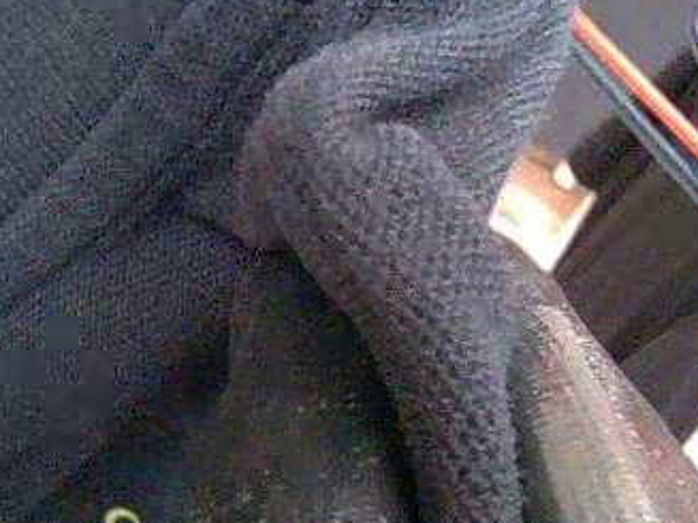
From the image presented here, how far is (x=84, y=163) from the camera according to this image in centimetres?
8.6

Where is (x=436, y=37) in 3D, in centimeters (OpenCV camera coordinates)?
(0.7, -1.8, 7.1)

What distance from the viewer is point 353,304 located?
0.206 ft

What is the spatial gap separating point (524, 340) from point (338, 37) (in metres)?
0.029

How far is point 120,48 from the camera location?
0.084m

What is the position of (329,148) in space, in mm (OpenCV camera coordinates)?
(-1, -8, 62)

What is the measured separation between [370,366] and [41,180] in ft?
0.152

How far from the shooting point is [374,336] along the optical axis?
0.204 feet

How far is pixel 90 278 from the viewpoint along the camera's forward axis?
9.6 cm

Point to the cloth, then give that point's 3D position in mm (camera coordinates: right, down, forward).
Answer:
(400, 242), at (3, -1, 61)

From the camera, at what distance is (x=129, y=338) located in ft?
0.323

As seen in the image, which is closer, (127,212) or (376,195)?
(376,195)

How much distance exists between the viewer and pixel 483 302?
6.2cm

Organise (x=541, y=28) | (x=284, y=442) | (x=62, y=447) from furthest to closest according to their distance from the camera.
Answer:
(x=62, y=447) > (x=541, y=28) > (x=284, y=442)

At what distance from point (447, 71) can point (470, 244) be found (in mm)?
17

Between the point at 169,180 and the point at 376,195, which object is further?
the point at 169,180

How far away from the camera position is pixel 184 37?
78 mm

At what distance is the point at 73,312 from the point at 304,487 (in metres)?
0.051
